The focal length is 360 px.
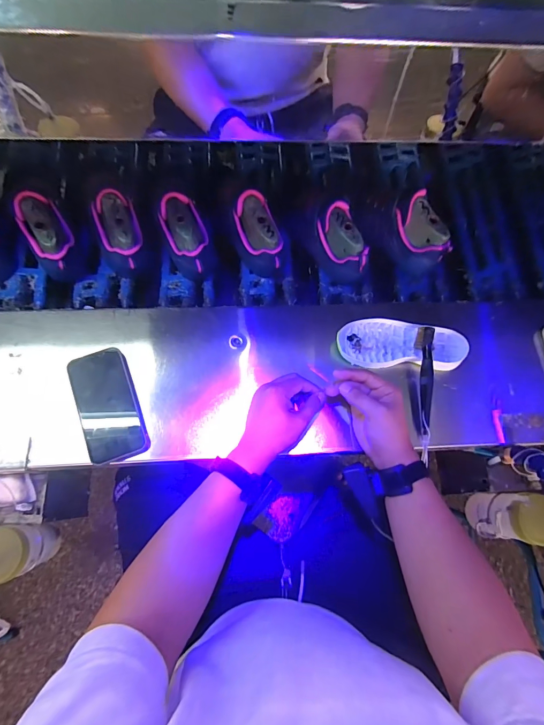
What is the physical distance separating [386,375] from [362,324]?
0.301ft

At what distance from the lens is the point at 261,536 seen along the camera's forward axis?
61.7 centimetres

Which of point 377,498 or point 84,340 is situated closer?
point 377,498

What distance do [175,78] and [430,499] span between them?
822 mm

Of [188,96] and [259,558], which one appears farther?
[188,96]

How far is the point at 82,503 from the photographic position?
0.66 m

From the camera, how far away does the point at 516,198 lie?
2.527ft

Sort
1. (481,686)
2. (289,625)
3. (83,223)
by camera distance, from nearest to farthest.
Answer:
1. (481,686)
2. (289,625)
3. (83,223)

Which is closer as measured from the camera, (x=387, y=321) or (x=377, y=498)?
(x=377, y=498)

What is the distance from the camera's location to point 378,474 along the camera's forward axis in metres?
0.47

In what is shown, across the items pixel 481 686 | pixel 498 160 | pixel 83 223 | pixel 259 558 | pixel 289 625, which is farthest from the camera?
pixel 498 160

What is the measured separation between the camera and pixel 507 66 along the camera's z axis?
81.8cm

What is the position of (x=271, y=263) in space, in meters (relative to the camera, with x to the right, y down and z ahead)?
(0.001, -0.162, 0.616)

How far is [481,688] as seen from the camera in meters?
0.31

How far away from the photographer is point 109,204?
0.59 m

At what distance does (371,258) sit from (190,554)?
599 mm

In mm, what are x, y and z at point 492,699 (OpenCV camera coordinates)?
(198, 302, 300)

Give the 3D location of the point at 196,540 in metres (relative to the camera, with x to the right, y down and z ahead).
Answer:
(-0.084, 0.203, 0.397)

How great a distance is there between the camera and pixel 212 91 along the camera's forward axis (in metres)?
0.72

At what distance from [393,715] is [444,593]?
0.527 feet

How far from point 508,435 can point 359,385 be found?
10.01 inches

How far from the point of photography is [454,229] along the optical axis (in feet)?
2.43

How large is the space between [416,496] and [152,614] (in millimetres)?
325
